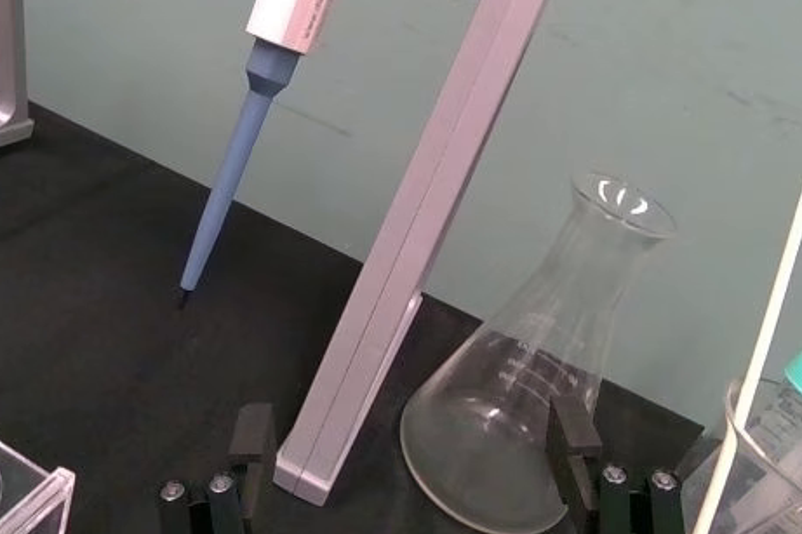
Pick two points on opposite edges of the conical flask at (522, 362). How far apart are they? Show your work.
True size ≈ 15.5 cm
Opposite edges: (461, 521), (596, 174)
Size in the image = √((596 − 461)² + (521 − 174)²) = 372 px
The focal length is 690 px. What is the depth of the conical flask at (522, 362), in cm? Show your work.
Distance from the camera = focal length × true size / size in the image = 690 × 15.5 / 372 = 28.8 cm
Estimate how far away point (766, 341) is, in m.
0.280
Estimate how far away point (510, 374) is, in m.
0.267
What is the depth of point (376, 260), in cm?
25.7
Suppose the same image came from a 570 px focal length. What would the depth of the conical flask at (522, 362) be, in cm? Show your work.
Distance from the camera = focal length × true size / size in the image = 570 × 15.5 / 372 = 23.8 cm
